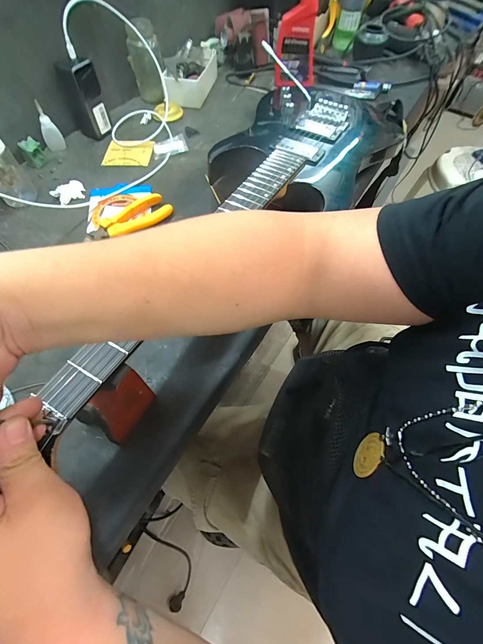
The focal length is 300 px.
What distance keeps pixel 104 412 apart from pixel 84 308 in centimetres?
16.7

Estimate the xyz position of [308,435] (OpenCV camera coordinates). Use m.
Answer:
(0.080, 0.134, 0.355)

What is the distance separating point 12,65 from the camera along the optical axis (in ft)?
1.652

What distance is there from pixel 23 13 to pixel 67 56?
0.256 feet

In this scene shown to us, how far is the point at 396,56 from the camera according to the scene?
2.639 feet

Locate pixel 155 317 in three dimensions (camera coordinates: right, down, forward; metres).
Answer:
(-0.062, -0.003, 0.215)

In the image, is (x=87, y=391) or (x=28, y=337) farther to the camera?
(x=87, y=391)

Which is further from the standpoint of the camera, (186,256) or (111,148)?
(111,148)

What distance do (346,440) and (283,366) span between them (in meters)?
0.815

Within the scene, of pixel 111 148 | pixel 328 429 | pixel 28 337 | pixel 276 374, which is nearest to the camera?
pixel 28 337

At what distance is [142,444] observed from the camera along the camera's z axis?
346mm

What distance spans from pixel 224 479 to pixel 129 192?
542 millimetres

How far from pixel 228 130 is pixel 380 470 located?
700 millimetres

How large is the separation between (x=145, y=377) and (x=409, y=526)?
30.6 centimetres

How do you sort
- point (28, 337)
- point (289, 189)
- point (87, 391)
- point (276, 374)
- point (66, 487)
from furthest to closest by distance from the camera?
point (276, 374), point (289, 189), point (87, 391), point (66, 487), point (28, 337)

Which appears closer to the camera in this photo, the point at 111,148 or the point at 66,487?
the point at 66,487

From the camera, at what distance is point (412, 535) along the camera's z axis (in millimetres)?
191

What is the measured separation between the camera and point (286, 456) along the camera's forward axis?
1.220 ft

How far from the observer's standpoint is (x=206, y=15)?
0.779 m

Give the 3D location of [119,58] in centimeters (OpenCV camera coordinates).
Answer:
(-27.7, -59.6, 65.4)

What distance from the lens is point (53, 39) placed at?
1.727ft

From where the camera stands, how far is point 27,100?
54.6 centimetres

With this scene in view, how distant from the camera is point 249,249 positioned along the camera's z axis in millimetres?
234
